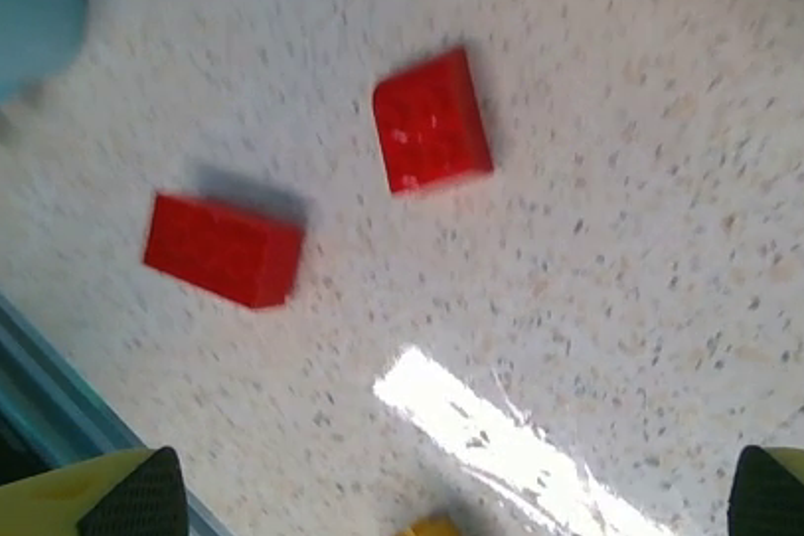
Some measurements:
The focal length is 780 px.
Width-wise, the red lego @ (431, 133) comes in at 35 mm.
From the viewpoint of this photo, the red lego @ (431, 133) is 261 mm away.
